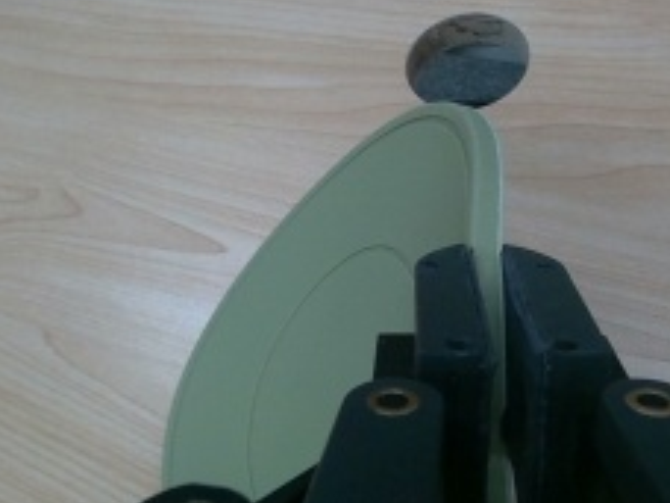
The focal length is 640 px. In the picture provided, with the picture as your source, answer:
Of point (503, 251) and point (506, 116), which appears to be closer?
point (503, 251)

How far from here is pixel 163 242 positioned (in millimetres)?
258

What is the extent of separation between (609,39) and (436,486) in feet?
0.742

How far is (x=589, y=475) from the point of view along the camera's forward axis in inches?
2.90

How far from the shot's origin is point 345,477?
0.199 feet

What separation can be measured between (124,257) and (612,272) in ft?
0.596

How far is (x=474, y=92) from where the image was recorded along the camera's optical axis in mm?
248

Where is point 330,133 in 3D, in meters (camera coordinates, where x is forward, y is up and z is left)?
(0.256, 0.046, 0.001)

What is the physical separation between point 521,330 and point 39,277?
233 mm

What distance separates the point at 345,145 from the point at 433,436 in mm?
196

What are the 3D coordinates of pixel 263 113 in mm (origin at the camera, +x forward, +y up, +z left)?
(272, 57, 29)

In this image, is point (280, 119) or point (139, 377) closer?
point (139, 377)

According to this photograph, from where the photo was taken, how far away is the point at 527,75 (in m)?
0.240

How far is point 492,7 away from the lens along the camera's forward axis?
10.22 inches

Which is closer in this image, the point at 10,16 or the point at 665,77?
the point at 665,77

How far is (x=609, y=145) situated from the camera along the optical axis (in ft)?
0.709

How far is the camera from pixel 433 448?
64 mm

